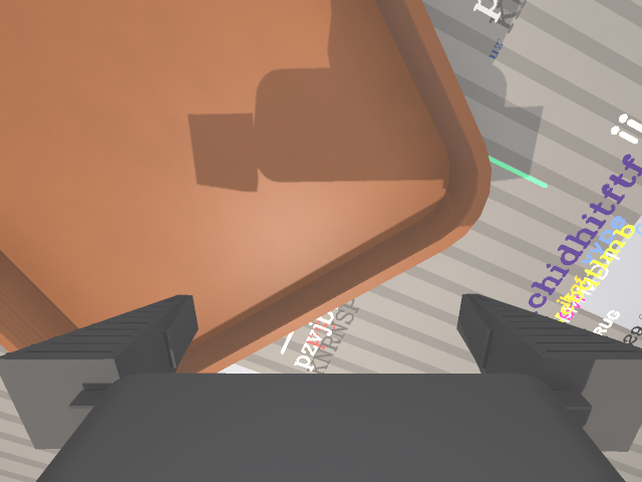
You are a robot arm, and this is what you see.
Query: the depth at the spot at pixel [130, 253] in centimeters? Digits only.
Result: 24.1
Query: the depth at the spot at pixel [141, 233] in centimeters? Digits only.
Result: 23.6
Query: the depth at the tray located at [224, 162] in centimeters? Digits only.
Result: 21.9
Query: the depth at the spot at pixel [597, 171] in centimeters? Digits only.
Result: 22.4
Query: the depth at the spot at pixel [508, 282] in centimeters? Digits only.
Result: 25.1
